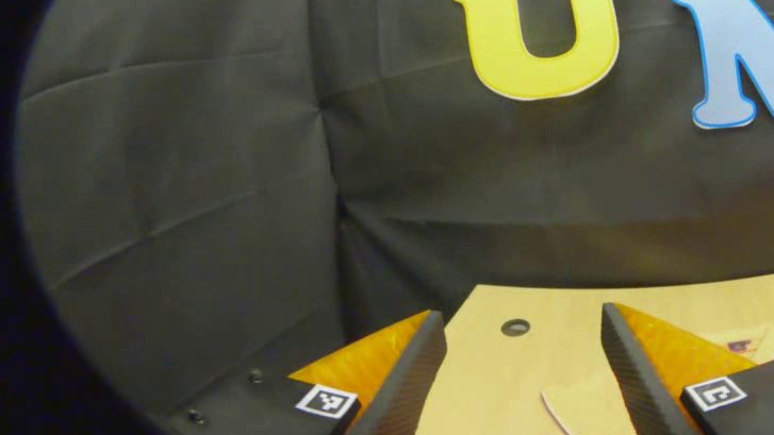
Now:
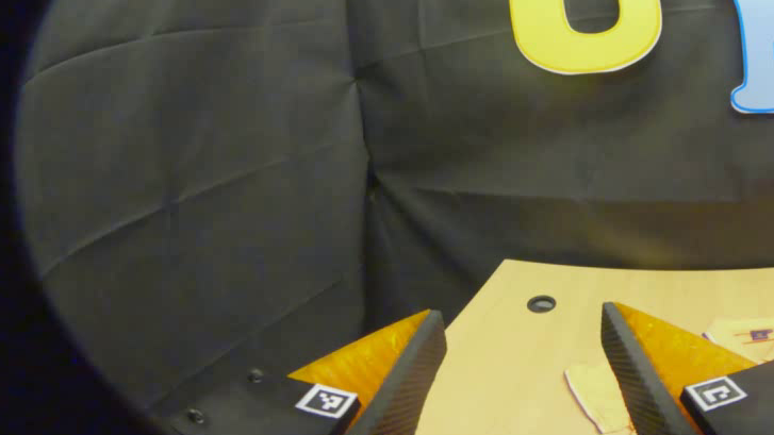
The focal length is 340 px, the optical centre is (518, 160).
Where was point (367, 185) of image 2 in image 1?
[337, 216]
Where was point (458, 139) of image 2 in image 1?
[422, 167]
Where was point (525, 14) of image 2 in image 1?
[482, 40]
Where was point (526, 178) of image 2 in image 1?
[492, 203]
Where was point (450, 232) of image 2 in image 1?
[421, 259]
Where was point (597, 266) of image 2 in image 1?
[569, 287]
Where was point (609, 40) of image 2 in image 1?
[566, 64]
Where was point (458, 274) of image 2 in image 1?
[432, 301]
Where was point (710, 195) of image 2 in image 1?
[677, 211]
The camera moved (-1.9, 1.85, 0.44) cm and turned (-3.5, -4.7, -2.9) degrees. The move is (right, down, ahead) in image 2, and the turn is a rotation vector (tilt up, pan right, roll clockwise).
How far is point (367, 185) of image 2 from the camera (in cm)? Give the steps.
Same point in image 1: (337, 216)
Lens distortion: too large to triangulate
Estimated depth: about 94.9 cm
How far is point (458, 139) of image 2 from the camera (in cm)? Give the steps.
Same point in image 1: (422, 167)
Lens distortion: small
With the camera's turn undone = (422, 167) rotated by (3.5, 4.7, 2.9) degrees = (452, 142)
Parallax in x = 452 - 458 = -6 px, too small to triangulate
Estimated depth: about 82.3 cm
